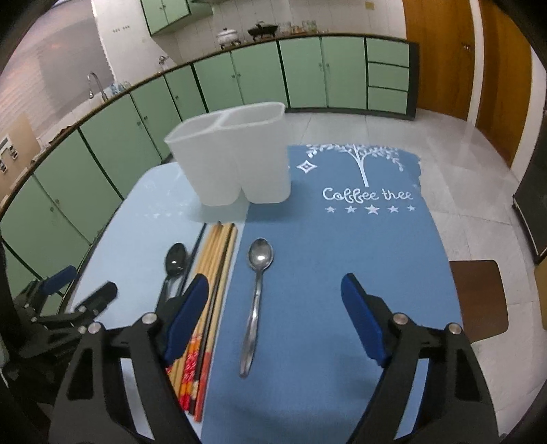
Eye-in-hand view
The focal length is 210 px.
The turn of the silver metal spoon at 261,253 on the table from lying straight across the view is 81°.
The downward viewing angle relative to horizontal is 48°.
